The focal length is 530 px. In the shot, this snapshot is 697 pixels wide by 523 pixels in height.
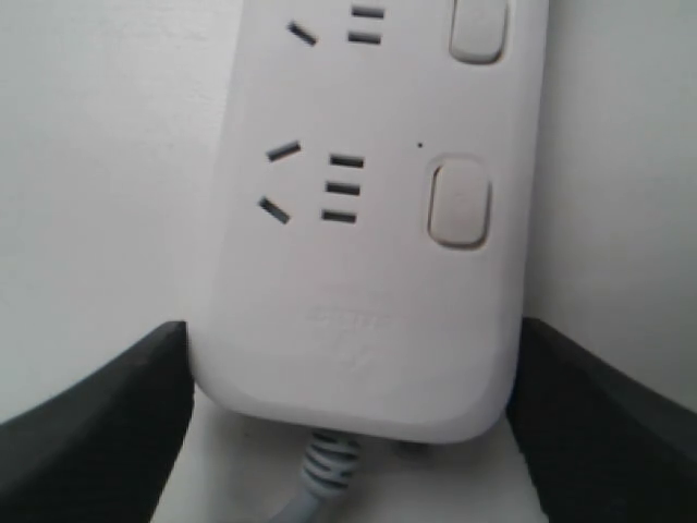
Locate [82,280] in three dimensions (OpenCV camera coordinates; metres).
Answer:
(-0.070, 0.011, 0.144)

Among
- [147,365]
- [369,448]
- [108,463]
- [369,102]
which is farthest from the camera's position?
[369,448]

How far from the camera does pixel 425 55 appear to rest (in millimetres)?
114

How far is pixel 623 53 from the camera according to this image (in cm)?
15.3

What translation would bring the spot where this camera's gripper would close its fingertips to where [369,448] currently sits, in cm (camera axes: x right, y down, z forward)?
(0.4, 2.1, 1.5)

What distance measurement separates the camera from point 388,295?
0.343 ft

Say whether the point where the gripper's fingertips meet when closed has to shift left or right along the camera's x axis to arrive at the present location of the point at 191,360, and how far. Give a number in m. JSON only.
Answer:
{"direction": "left", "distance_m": 0.029}

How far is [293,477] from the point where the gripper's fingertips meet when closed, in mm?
35

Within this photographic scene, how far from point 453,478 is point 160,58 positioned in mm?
138

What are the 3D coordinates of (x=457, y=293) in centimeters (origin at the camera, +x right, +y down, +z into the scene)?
(2.2, 1.1, 10.5)

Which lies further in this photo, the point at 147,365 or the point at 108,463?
the point at 147,365

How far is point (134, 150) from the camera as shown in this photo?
5.87 inches

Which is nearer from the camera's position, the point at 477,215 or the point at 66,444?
the point at 66,444

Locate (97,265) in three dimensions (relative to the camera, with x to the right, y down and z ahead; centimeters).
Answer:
(-6.7, 0.7, 14.4)

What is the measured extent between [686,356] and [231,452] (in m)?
0.119

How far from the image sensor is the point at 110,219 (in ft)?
0.480

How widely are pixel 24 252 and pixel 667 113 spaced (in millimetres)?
179

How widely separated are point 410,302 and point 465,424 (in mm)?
25

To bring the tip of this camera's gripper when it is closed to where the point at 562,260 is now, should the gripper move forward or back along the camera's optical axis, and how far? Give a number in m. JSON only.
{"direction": "forward", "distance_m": 0.024}

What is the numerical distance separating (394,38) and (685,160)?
9.1 cm

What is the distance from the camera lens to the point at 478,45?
115 millimetres

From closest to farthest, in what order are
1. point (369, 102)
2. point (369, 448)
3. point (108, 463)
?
point (108, 463) → point (369, 102) → point (369, 448)

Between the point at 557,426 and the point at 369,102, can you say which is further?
the point at 369,102

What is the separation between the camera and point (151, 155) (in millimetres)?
149

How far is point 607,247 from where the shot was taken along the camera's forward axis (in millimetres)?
144

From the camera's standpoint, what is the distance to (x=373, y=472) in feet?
0.441

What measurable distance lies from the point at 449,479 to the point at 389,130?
0.087 metres
